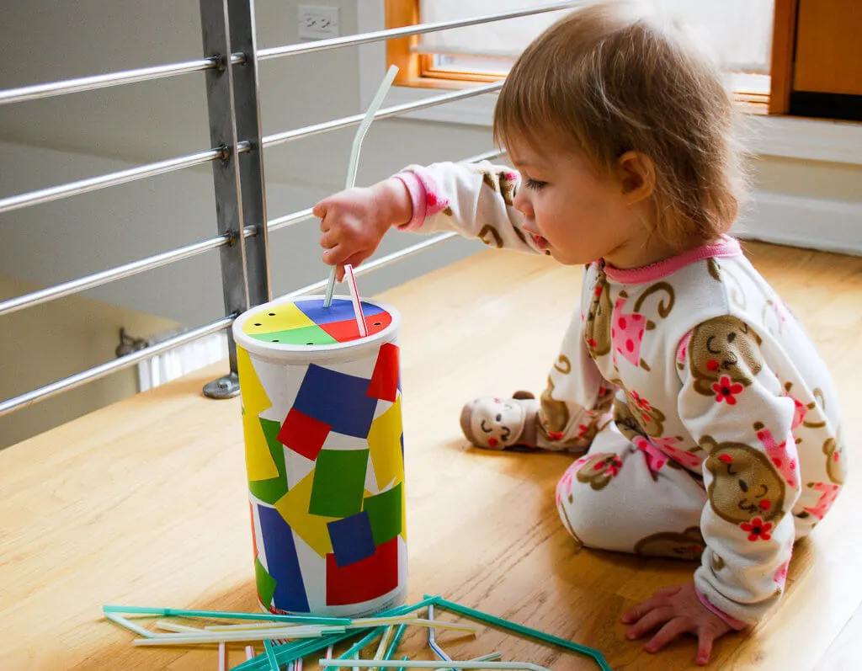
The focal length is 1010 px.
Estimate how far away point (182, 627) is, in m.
0.94
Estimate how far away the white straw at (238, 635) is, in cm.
91.0
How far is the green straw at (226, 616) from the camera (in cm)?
94.6
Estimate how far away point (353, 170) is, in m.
0.93
